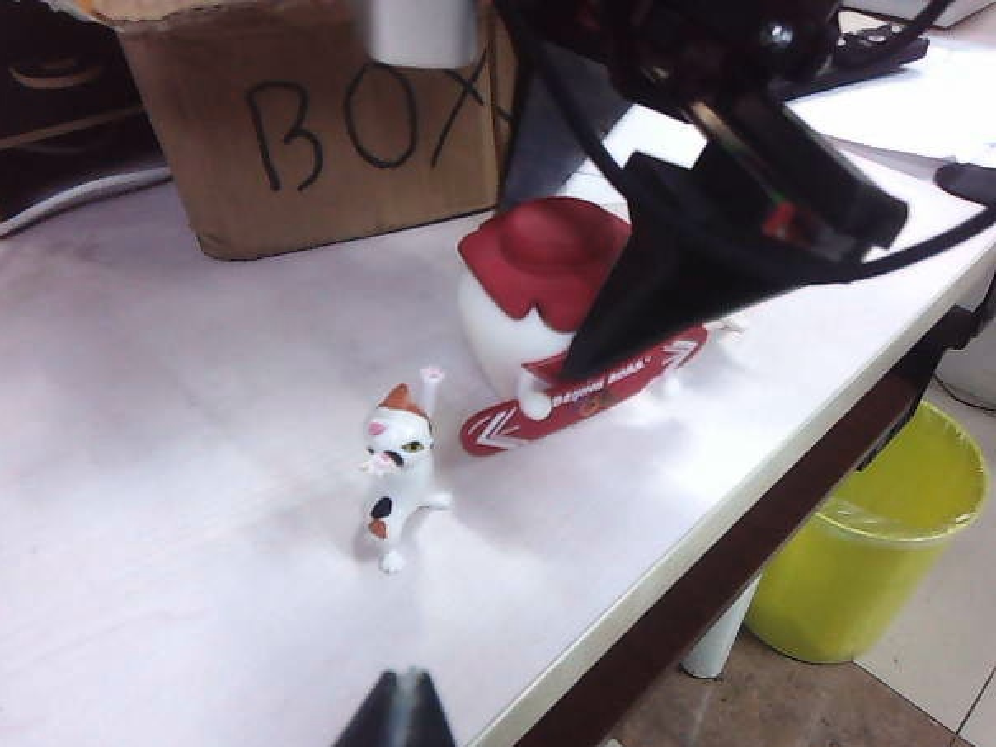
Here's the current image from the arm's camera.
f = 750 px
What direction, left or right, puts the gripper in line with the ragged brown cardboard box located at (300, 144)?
Easy: left.

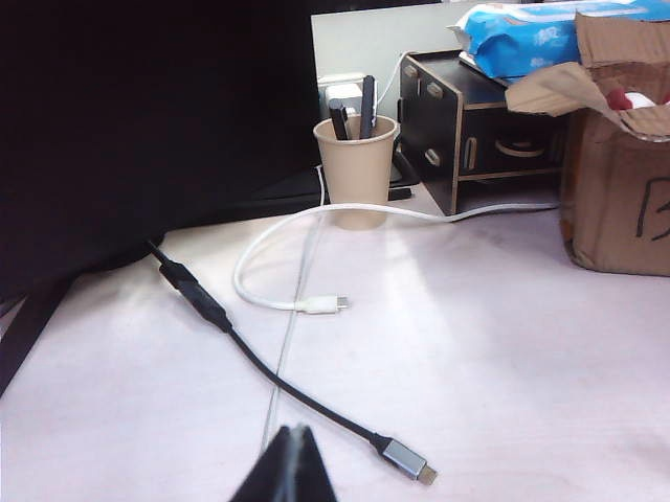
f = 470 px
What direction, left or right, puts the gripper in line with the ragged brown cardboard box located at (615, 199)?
Easy: right.

